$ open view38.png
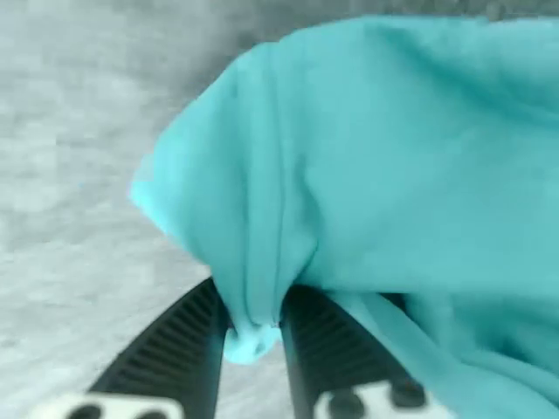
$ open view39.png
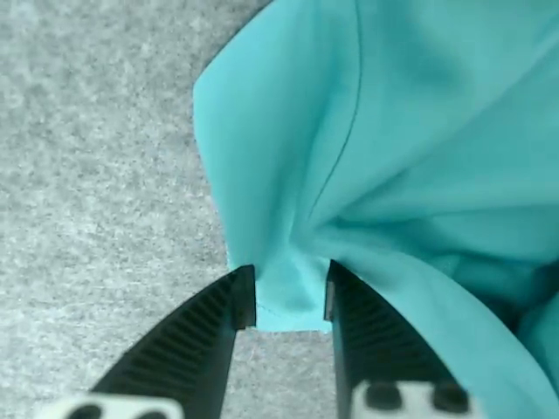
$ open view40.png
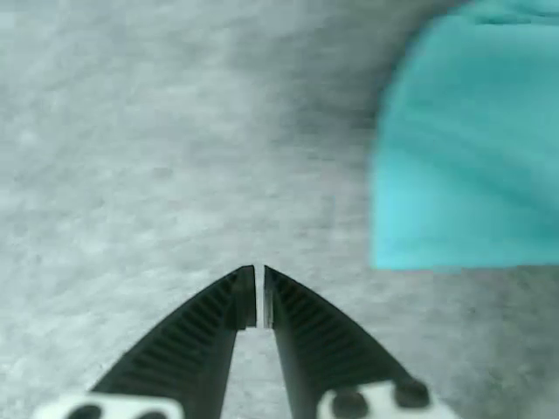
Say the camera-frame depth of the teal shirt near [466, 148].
175 mm.
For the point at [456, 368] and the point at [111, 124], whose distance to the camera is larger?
The point at [456, 368].
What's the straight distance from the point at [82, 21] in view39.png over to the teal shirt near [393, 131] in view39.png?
93 mm.
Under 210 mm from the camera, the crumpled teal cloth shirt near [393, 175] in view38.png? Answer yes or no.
Yes.
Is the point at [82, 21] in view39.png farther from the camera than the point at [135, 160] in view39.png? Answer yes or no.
No.
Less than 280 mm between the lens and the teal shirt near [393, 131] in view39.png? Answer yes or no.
Yes.
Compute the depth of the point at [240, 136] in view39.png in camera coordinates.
120 mm.
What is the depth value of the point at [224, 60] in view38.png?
131 mm.
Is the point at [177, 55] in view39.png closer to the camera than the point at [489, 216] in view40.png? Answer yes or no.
Yes.
